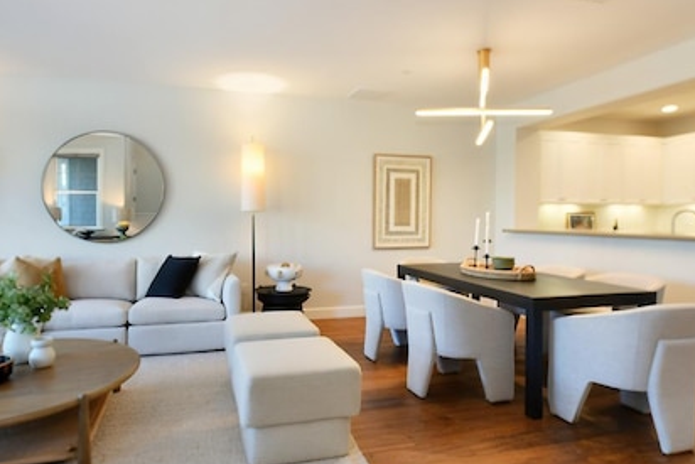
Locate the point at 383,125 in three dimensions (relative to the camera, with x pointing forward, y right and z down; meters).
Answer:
(5.49, 0.43, -1.32)

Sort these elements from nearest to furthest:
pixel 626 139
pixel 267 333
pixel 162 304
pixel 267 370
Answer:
pixel 267 370 → pixel 267 333 → pixel 162 304 → pixel 626 139

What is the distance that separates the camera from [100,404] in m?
2.49

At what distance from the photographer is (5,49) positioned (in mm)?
3525

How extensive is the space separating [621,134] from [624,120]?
19 centimetres

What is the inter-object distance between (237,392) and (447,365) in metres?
1.85

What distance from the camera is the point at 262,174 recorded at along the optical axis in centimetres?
460

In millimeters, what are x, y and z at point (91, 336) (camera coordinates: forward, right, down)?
(3456, -2064, 838)

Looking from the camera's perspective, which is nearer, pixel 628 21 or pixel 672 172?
pixel 628 21

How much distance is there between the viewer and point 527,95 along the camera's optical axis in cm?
525

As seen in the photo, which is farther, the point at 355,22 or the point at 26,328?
the point at 355,22

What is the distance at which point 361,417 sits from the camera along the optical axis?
264 cm

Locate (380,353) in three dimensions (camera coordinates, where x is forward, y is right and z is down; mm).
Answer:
(3937, 273, 1060)

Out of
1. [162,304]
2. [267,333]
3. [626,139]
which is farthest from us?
[626,139]

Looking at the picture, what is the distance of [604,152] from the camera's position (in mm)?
5856

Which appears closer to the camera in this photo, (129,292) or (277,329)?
(277,329)

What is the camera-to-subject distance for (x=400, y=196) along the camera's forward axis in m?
5.61

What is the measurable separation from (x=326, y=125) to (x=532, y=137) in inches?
97.7

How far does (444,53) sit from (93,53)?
3014 mm

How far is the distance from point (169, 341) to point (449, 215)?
3.77 metres

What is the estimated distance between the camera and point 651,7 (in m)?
3.03

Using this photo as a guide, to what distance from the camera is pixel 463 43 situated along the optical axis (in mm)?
3572

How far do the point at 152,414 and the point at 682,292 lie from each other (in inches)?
162
